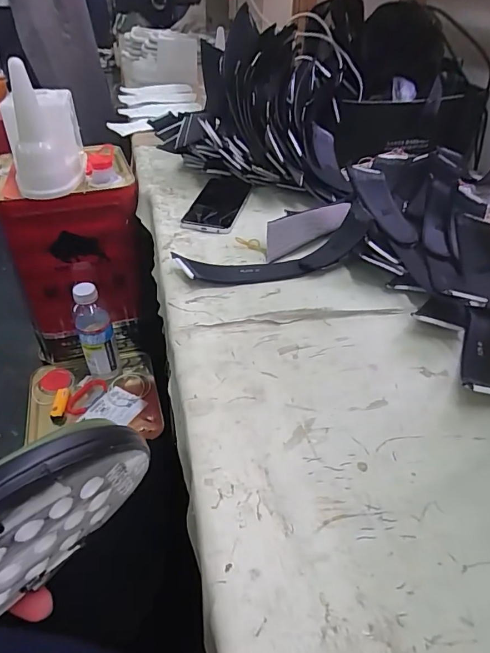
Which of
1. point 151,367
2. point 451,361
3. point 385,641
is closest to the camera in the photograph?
point 385,641

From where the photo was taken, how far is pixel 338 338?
0.442 meters

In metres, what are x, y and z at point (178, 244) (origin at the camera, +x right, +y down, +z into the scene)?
(-0.091, -0.110, 0.582)

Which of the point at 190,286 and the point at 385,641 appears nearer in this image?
the point at 385,641

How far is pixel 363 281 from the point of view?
0.522 m

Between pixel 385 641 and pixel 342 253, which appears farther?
pixel 342 253

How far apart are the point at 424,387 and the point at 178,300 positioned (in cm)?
26.7

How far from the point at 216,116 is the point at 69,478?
78.8 cm

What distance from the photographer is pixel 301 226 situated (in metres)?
0.572

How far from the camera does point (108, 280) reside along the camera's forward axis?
806 millimetres

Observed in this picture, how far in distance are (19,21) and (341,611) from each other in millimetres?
1757

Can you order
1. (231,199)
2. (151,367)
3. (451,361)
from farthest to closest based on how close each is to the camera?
1. (151,367)
2. (231,199)
3. (451,361)

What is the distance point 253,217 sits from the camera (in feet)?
2.137

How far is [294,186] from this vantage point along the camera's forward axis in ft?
2.299

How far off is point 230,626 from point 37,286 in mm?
701

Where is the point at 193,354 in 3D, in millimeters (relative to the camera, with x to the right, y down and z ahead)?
(-51, 28, 417)

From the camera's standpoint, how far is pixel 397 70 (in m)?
0.832

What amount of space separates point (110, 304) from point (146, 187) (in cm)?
24.8

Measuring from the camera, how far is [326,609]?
0.248 meters

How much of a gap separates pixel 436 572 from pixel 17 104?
0.797m

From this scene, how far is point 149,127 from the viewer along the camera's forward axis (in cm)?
95.3

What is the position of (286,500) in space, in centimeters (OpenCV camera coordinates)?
(2.9, 12.4, 30.1)

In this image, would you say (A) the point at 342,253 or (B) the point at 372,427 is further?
(A) the point at 342,253
